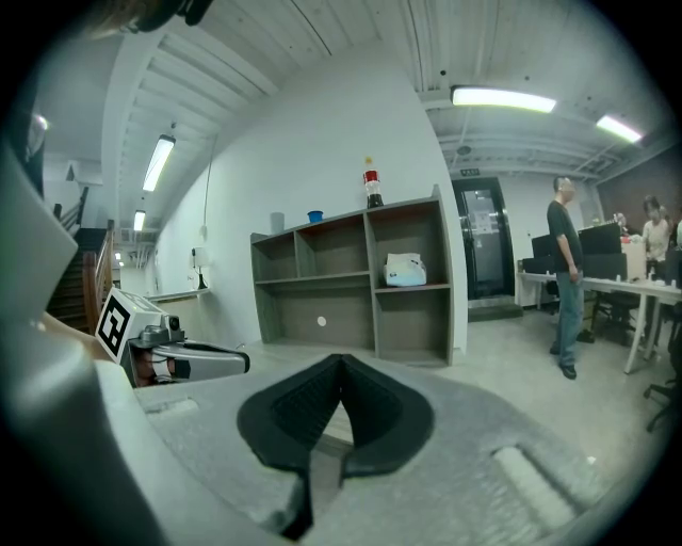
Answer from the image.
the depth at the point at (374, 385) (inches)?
about 3.0 inches
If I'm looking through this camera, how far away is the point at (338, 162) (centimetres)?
about 70.1 centimetres
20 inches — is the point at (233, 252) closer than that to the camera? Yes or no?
no
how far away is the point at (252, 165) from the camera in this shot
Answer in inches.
about 38.4 inches
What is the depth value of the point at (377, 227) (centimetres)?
about 64.5 centimetres
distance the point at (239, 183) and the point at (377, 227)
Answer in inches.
about 45.4 inches
